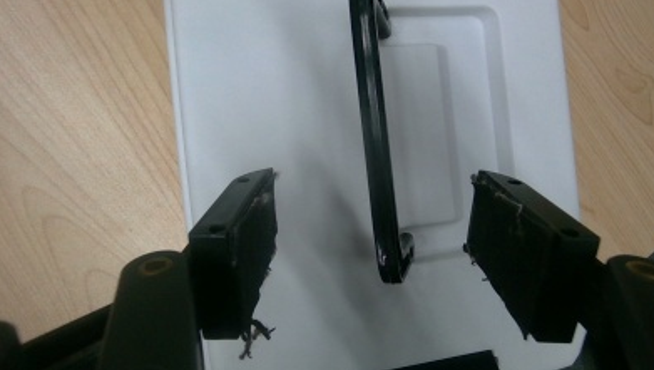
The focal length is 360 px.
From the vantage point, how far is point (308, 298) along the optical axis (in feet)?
0.490

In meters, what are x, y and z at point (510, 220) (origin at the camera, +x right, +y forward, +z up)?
(0.043, 0.084, -0.008)

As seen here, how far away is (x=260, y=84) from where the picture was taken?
0.147m

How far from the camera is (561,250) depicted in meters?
0.069

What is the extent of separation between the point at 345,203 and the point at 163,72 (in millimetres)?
103

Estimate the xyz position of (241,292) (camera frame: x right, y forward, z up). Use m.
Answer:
(-0.018, 0.076, -0.022)

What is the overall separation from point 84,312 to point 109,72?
107 mm

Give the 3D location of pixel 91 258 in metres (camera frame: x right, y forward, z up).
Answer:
(-0.104, 0.163, -0.033)

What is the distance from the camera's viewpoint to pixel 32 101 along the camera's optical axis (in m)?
0.161

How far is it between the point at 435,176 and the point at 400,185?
1.7 cm

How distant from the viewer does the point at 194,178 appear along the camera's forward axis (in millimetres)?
142

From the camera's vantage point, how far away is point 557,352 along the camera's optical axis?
0.164 m

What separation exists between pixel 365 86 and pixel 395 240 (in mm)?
49

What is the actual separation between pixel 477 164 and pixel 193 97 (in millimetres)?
125

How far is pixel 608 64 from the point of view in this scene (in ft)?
0.656

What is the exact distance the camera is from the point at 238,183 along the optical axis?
9.7cm

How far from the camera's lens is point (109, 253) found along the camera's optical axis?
0.539 feet

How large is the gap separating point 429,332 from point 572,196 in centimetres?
9.3
